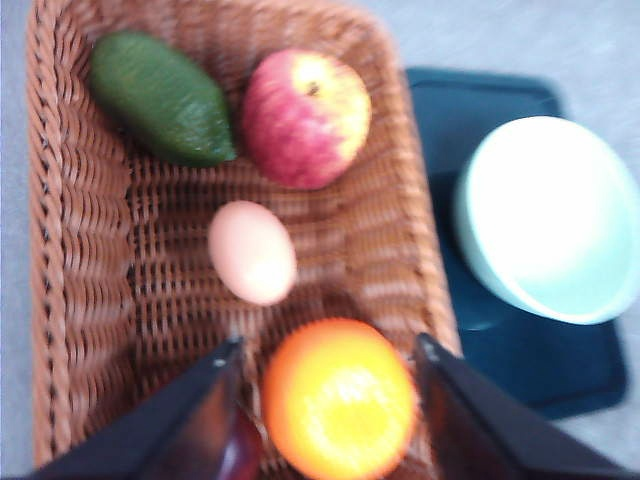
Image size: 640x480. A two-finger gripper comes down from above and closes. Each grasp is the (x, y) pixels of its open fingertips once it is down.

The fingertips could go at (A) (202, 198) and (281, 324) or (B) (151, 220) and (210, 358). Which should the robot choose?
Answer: A

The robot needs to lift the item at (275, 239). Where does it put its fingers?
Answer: [[196, 287], [291, 233]]

